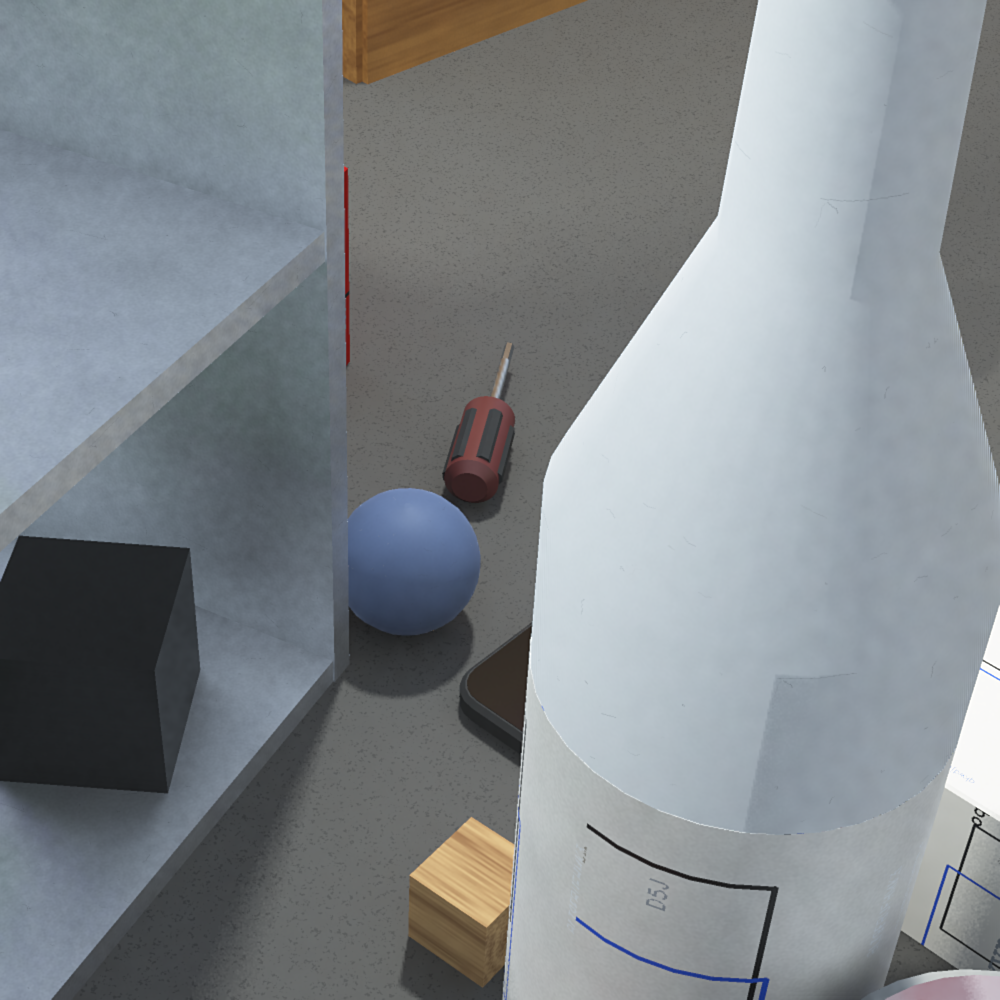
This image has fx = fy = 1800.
[request] I need the width of the ball. [m] Round it. Return JSON.
[reply] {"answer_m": 0.04}
[request] Range to the block near (95, 663) in m? Round it. Return JSON.
[reply] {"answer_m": 0.44}
[request] distance from camera to the screwdriver in m? Round it. Return JSON.
[reply] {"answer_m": 0.57}
[request] Depth estimate for the ball, please. [m] Round it. Return JSON.
[reply] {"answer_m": 0.50}
